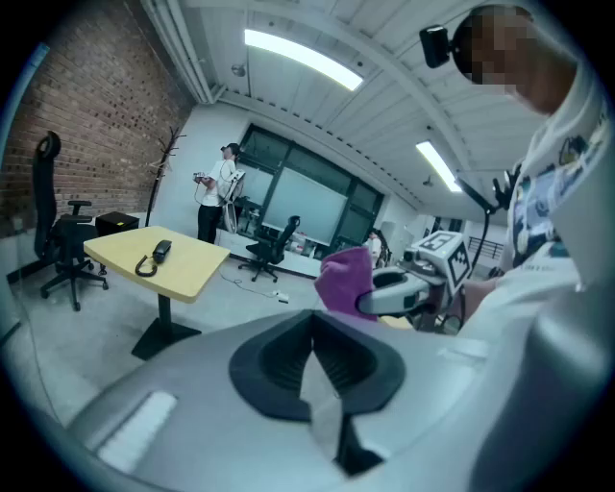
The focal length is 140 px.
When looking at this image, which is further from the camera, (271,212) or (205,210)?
(271,212)

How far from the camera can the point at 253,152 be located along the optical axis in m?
2.558

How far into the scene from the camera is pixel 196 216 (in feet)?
7.529

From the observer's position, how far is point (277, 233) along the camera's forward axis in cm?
299.6

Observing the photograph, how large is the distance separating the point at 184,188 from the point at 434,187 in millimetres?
5051

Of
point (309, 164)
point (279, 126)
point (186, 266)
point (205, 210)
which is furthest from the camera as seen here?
point (309, 164)

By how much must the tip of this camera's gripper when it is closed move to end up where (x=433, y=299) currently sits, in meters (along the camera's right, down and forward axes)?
(0.158, 0.026, 0.041)

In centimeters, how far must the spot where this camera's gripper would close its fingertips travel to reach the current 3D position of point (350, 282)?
7.3

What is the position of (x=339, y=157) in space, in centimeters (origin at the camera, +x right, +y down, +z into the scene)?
(61.2, -169.6, 269.3)

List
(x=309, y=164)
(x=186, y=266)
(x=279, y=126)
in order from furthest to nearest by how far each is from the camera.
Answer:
(x=309, y=164)
(x=279, y=126)
(x=186, y=266)

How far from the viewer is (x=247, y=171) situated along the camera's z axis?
260.7 centimetres

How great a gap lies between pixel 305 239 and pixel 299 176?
1.336 metres

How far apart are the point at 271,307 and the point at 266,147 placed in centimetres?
292.1

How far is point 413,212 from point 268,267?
13.239 ft

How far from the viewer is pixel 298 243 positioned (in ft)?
9.723

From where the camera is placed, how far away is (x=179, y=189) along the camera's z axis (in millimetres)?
2060

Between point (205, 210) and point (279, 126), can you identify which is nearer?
point (205, 210)

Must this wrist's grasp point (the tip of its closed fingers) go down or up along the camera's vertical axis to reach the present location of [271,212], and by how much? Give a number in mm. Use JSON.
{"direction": "up", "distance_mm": 613}

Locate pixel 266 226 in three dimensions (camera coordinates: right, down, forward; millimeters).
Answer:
(-884, -286, 2908)

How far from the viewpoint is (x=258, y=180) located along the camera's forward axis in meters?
2.704

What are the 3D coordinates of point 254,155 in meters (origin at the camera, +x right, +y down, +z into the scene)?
(-1.116, -1.714, 2.576)

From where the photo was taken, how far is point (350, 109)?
165.2 centimetres

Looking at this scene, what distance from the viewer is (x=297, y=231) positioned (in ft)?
10.194

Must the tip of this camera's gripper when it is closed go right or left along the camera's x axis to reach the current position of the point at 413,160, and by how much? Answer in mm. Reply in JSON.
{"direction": "right", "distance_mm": 1890}

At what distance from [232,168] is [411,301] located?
209.2 centimetres

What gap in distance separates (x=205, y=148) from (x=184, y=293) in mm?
2893

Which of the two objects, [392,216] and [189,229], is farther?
[392,216]
